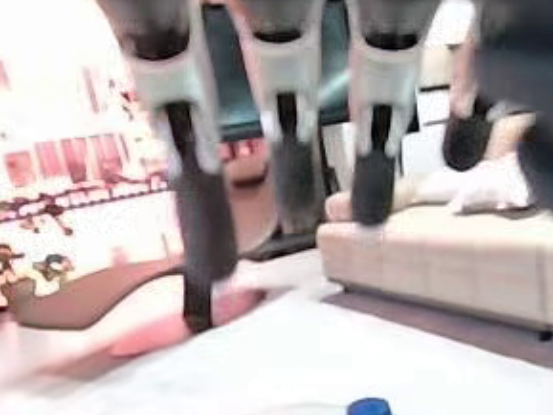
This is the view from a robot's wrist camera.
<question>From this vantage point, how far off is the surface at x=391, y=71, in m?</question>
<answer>0.140 metres</answer>
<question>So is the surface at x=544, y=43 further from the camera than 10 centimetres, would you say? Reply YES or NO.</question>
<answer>NO</answer>
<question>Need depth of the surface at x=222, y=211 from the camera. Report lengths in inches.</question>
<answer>6.1 inches</answer>
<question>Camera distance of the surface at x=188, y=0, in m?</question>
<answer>0.103 metres</answer>
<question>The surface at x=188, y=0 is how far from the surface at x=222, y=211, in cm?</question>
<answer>6.1 centimetres</answer>
